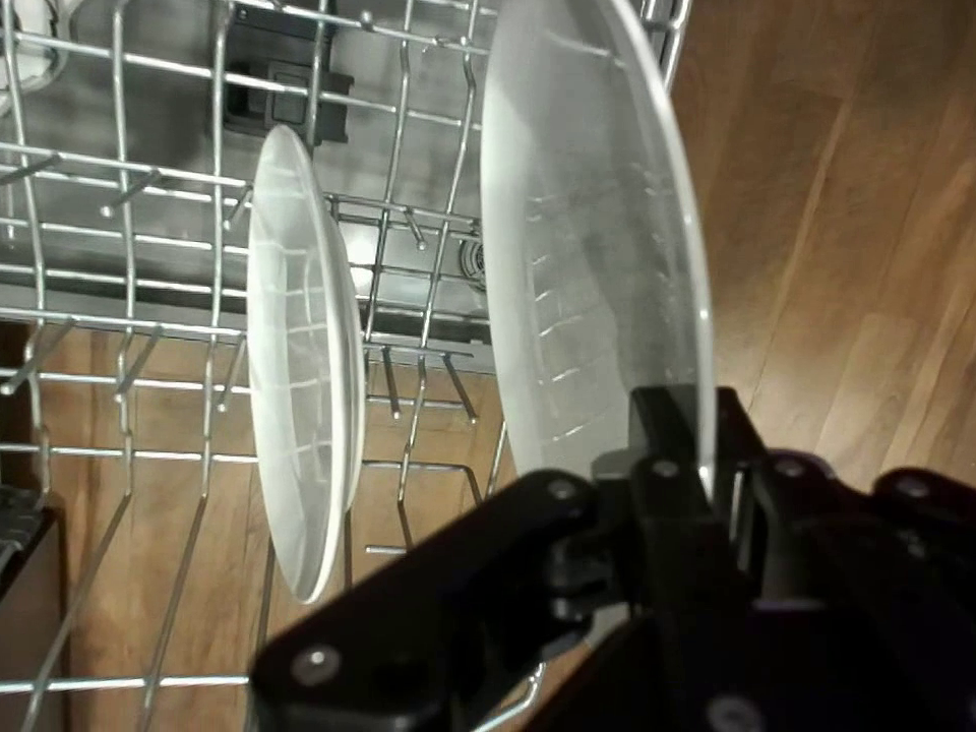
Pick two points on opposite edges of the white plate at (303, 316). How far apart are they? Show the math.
Actual size ≈ 17.2 cm
Edges: (291, 132), (320, 592)
Size in the image = √((320 − 291)² + (592 − 132)²) = 461 px
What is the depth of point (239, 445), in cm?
106.1
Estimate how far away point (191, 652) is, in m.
1.167
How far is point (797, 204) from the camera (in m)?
1.112
